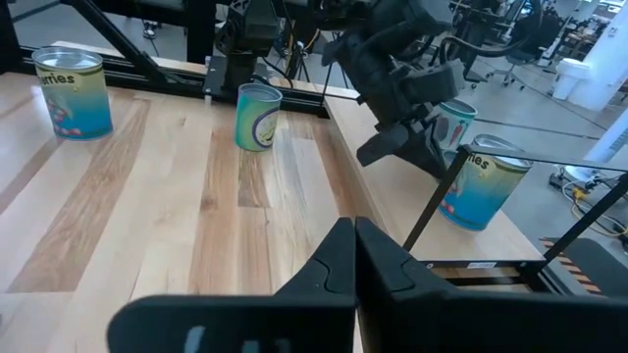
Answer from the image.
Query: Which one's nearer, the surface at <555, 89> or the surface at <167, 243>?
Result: The surface at <167, 243>
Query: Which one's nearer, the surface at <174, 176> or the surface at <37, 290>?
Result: The surface at <37, 290>
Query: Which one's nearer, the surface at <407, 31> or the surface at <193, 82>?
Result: The surface at <407, 31>
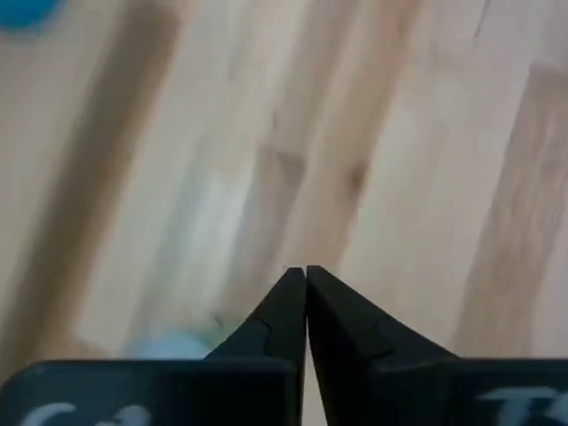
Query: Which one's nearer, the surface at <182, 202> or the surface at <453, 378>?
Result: The surface at <453, 378>
